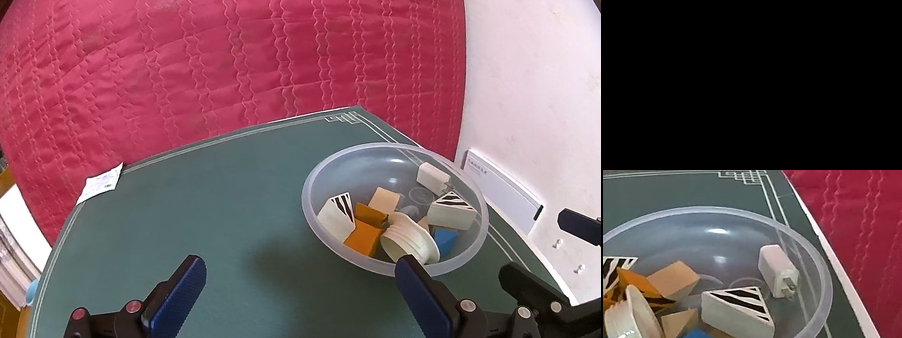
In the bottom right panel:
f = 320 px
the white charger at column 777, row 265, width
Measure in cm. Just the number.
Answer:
3.1
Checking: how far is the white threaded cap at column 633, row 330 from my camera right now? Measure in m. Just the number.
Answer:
0.188
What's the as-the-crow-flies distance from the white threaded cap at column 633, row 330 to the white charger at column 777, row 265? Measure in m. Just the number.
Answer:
0.141
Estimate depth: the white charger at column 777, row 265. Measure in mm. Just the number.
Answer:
277
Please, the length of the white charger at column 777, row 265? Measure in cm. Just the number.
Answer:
5.4
